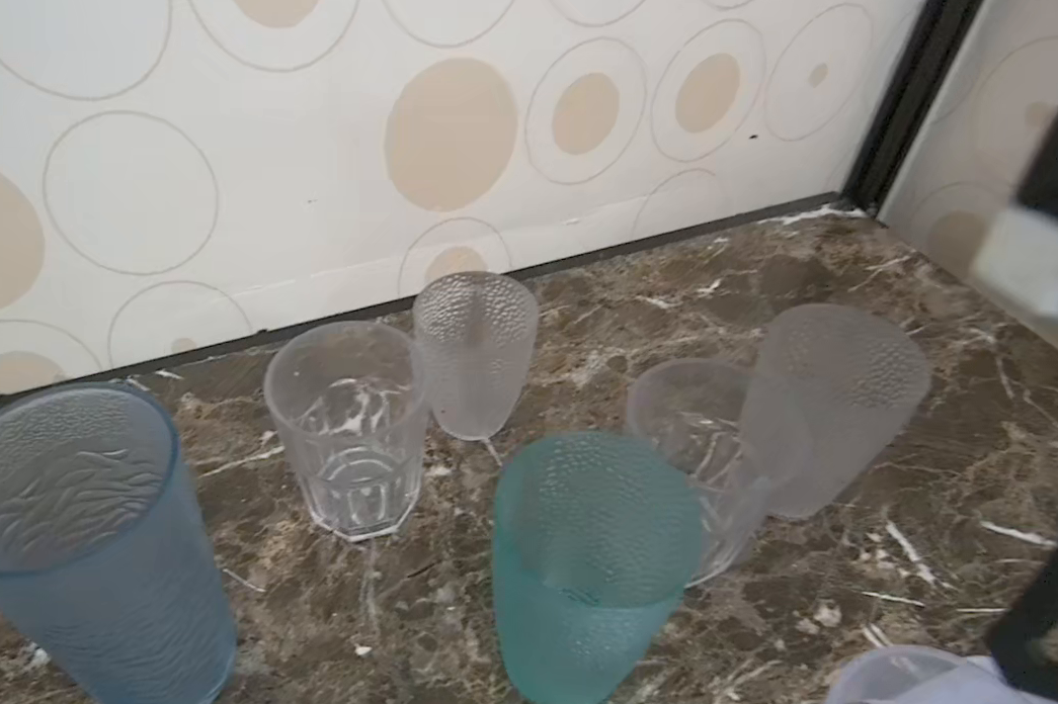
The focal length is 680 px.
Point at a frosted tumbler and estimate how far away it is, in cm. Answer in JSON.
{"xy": [62, 513], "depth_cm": 28.1}
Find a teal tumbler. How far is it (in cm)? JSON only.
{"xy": [594, 542], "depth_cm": 25.4}
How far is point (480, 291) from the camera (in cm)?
42.6
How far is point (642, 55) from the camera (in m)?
0.516
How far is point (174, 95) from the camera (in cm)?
41.7
